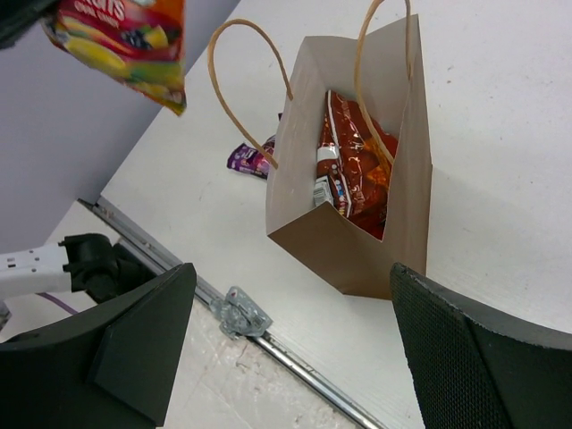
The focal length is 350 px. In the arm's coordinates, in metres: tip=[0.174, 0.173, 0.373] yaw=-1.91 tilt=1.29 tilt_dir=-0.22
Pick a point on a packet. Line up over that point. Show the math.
Packet: at (130, 39)
Going straight down, the gripper lands at: (397, 331)
Error right in the picture ≈ -0.125 m
Error up in the picture ≈ 0.179 m
Picture right, in the arm's axes = (cos(yaw), sin(yaw)) = (cos(-1.91), sin(-1.91)) = (-0.333, -0.943)
Picture up, in the arm's axes = (-sin(yaw), cos(yaw)) = (0.943, -0.333)
Move = error right * picture right + error up * picture up = -0.125 * (-0.333, -0.943) + 0.179 * (0.943, -0.333) = (0.210, 0.058) m
New position = tip + move = (0.174, 0.173) + (0.210, 0.058) = (0.384, 0.231) m
Length of the move = sqrt(0.210^2 + 0.058^2) = 0.218 m
Lined up to begin with (within 0.02 m)? 0.218 >= 0.02, so no
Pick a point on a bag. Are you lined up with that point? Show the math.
Bag: at (354, 261)
Going straight down, the gripper lands at: (397, 331)
Error right in the picture ≈ -0.013 m
Error up in the picture ≈ 0.052 m
Picture right, in the arm's axes = (cos(yaw), sin(yaw)) = (cos(-1.91), sin(-1.91)) = (-0.333, -0.943)
Picture up, in the arm's axes = (-sin(yaw), cos(yaw)) = (0.943, -0.333)
Move = error right * picture right + error up * picture up = -0.013 * (-0.333, -0.943) + 0.052 * (0.943, -0.333) = (0.053, -0.005) m
New position = tip + move = (0.174, 0.173) + (0.053, -0.005) = (0.227, 0.168) m
Length of the move = sqrt(0.053^2 + (-0.005)^2) = 0.053 m
Lined up (within 0.02 m)? 0.053 >= 0.02, so no
